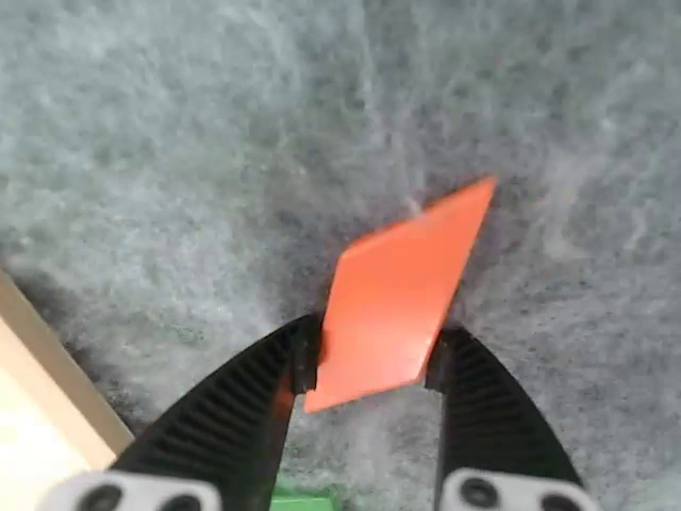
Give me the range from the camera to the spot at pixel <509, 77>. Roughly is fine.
0.09 metres.

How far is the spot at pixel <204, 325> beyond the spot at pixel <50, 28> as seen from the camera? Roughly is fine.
0.03 metres.

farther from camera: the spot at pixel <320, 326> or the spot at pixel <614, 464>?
The spot at pixel <614, 464>.

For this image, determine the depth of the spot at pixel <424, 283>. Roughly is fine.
0.10 metres.

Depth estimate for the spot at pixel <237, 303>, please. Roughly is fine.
0.11 metres.

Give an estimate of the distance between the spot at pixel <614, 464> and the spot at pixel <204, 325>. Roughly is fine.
0.12 metres.

